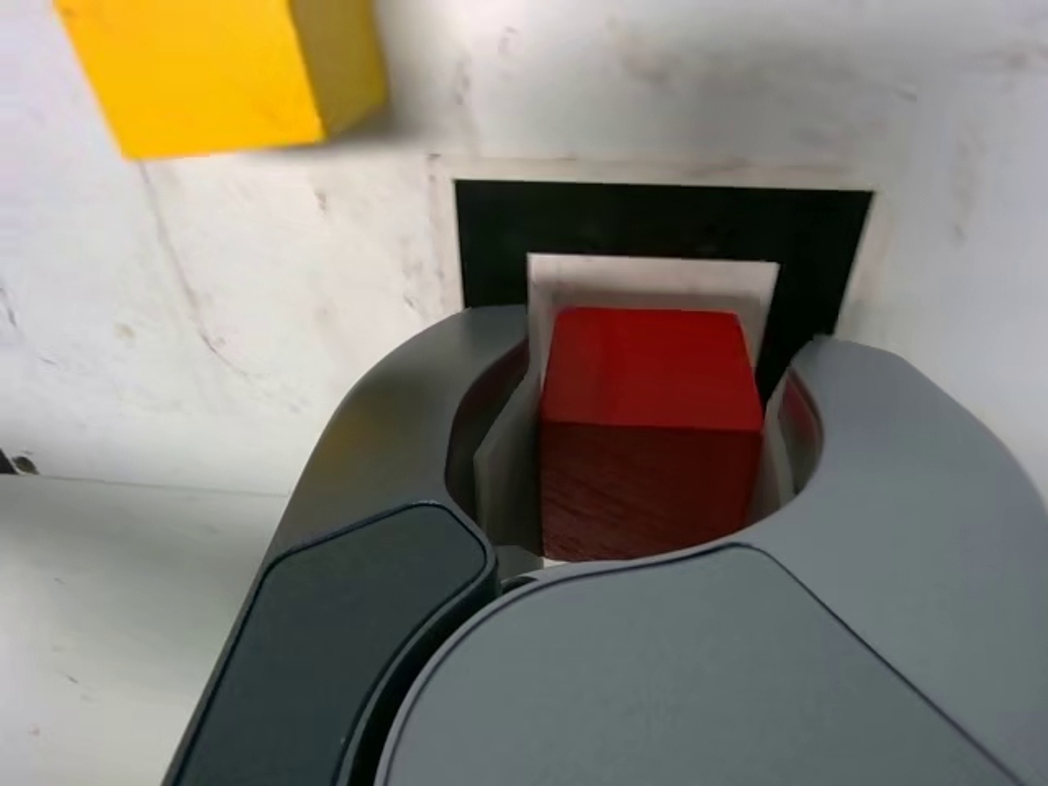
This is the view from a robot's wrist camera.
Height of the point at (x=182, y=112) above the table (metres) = 0.04
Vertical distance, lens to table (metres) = 0.15
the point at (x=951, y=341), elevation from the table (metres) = 0.00
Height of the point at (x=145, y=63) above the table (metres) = 0.04
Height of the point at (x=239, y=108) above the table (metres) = 0.04
